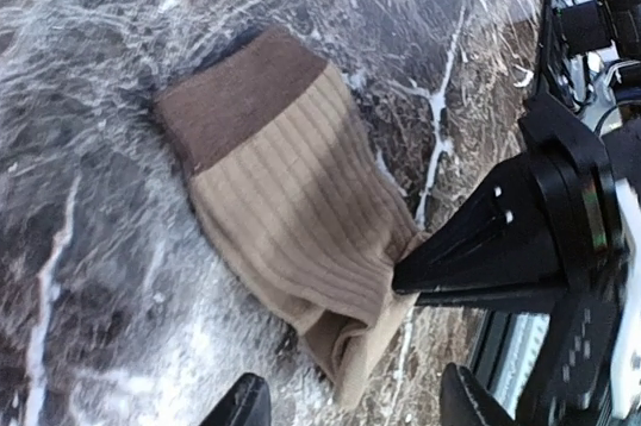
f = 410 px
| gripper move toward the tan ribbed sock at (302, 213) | 2 cm to the left, 1 cm up, 8 cm forward. |
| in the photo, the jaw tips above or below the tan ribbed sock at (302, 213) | Below. |
